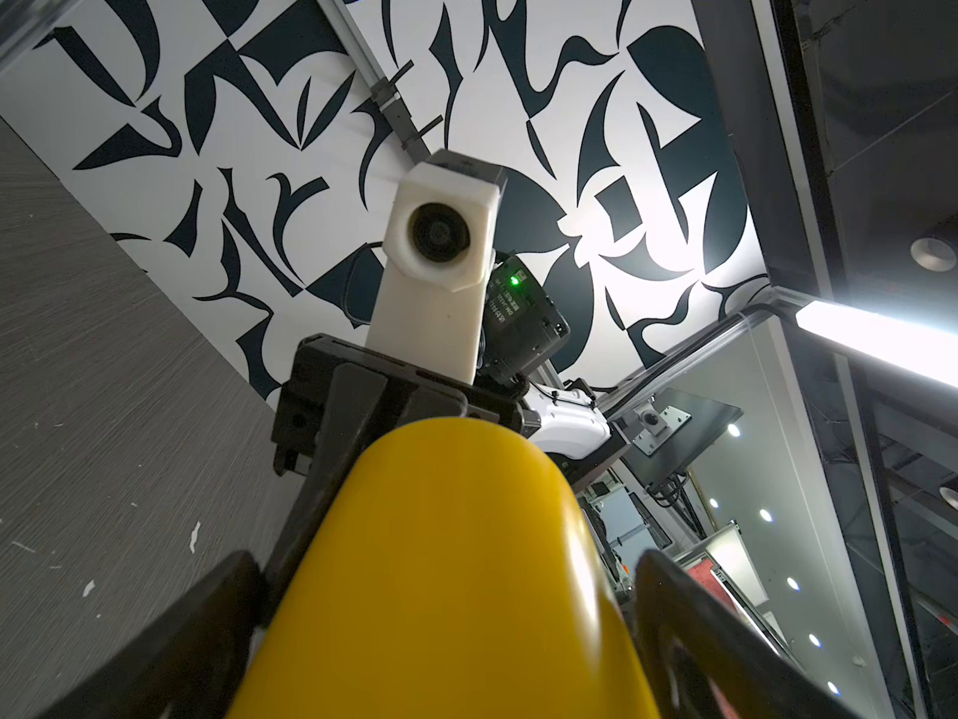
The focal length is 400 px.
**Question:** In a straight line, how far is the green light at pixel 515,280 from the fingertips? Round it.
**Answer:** That's about 7 in.

